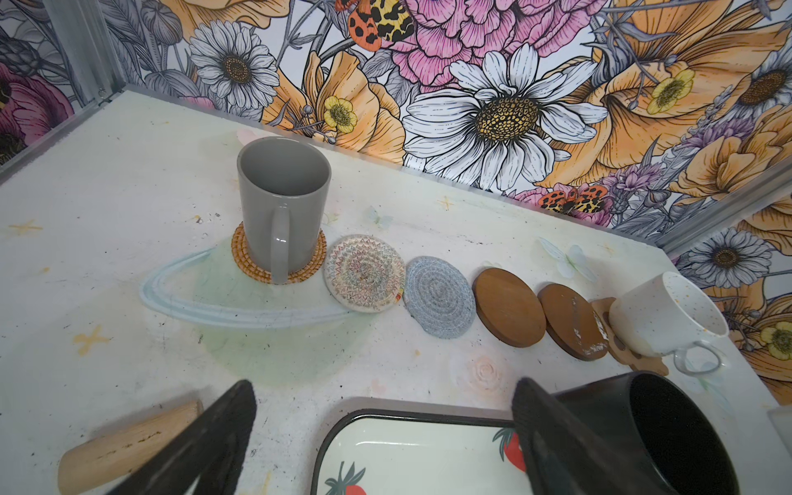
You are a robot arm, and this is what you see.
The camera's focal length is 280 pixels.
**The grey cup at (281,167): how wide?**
about 2.9 inches

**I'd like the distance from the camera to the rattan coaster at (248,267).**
about 12.1 inches

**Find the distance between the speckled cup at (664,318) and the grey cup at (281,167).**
about 20.0 inches

